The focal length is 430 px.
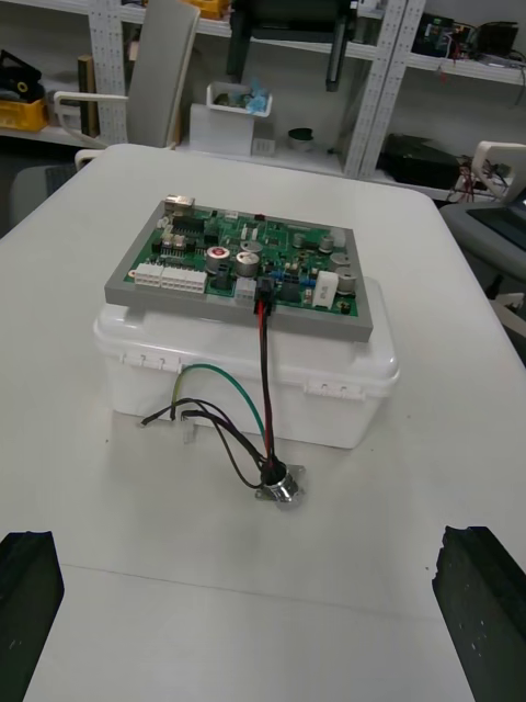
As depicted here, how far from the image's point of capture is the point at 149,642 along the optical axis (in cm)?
27.1

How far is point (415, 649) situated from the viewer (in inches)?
11.30

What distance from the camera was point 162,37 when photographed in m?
1.119

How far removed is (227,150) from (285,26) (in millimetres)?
2329

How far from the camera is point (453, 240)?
0.822 metres

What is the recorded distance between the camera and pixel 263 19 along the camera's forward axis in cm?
41.1

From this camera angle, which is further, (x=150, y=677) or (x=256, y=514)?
(x=256, y=514)

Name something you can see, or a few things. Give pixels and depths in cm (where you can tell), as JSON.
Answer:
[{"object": "loose wires", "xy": [263, 378]}, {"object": "socket", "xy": [285, 490], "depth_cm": 33.2}, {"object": "plug", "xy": [263, 291], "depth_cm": 30.7}]

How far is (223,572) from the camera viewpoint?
1.014 feet

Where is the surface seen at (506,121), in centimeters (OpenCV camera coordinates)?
(151.8, -140.2, 260.8)

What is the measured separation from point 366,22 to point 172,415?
252.8 cm

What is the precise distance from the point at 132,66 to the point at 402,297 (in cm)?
240.6

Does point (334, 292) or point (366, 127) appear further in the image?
point (366, 127)

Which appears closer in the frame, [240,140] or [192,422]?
[192,422]

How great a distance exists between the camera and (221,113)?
2410 mm

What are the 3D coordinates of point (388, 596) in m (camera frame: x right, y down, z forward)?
(0.094, 0.180, 0.311)

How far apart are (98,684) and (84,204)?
2.204ft

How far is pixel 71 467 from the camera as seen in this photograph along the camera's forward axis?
1.166 ft
